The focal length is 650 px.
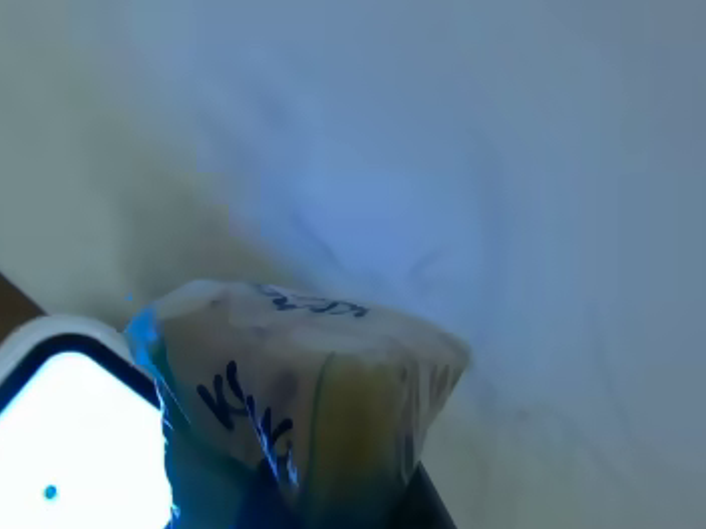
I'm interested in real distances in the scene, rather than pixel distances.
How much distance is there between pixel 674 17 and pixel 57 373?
19.1cm

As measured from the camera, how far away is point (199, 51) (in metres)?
0.196

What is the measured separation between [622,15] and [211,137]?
12.5 cm

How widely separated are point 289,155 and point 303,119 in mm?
14

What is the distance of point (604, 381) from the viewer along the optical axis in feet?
0.717

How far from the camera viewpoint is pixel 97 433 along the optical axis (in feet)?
0.642

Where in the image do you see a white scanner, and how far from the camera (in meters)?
[15, 499], 0.179 meters

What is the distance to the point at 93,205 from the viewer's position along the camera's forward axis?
0.815 feet

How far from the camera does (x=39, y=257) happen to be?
27.7 cm

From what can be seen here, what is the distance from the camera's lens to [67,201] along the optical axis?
25.1 cm

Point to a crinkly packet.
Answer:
[287, 387]

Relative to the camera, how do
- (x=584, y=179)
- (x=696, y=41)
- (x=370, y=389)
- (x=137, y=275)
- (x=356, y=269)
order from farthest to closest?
1. (x=137, y=275)
2. (x=356, y=269)
3. (x=584, y=179)
4. (x=696, y=41)
5. (x=370, y=389)

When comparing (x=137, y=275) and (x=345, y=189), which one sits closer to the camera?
(x=345, y=189)

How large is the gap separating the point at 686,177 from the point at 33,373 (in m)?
0.191

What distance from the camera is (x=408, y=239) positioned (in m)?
0.212

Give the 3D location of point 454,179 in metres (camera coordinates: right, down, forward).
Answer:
(0.030, -0.025, 0.195)

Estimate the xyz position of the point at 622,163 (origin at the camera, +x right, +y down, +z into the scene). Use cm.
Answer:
(7.0, -2.6, 17.4)

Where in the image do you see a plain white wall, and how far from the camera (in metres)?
[586, 117], 0.170 metres

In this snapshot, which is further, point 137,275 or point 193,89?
point 137,275

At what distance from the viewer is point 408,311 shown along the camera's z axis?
22.9 cm
